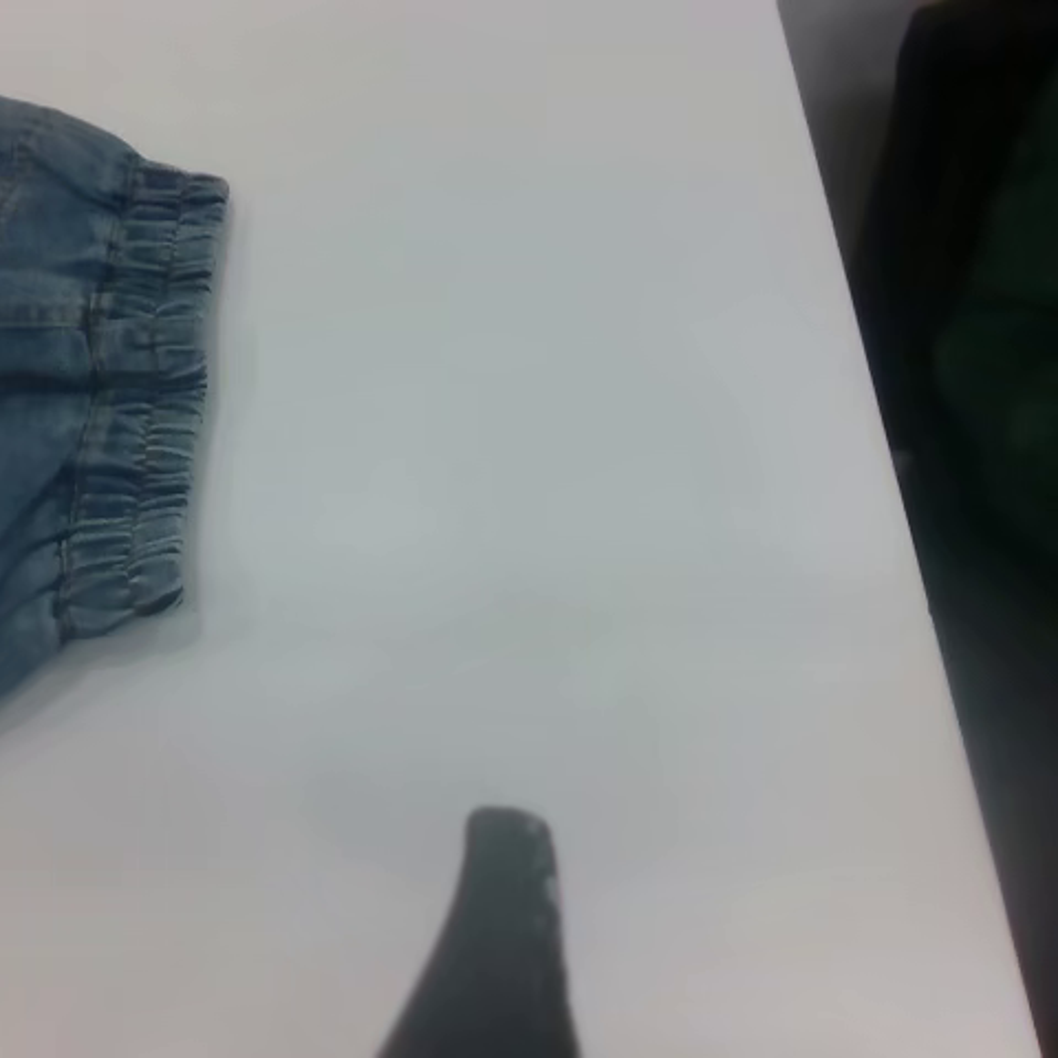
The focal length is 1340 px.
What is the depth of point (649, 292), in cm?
55.4
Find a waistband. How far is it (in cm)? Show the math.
Position in the image: (142, 395)
Endpoints: (96, 398), (201, 410)
Size in pixels = √((201 − 96)² + (410 − 398)²) = 106 px
Real size ≈ 4.1 cm
Depth = focal length × real size / size in pixels = 1340 × 4.1 / 106 = 51.8 cm
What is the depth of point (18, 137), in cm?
60.2
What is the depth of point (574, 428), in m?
0.517
